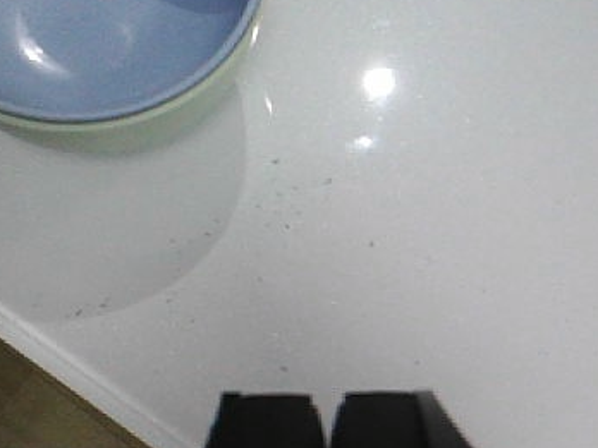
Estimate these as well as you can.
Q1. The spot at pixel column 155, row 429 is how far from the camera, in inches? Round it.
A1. Around 12 inches.

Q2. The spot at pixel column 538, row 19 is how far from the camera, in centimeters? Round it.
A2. Around 38 centimeters.

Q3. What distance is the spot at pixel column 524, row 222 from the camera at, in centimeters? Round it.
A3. Around 34 centimeters.

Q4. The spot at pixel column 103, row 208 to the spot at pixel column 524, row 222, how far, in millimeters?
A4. Around 171 millimeters.

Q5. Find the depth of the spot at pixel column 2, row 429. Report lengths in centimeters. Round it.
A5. Around 106 centimeters.

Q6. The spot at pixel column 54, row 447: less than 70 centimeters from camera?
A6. No.

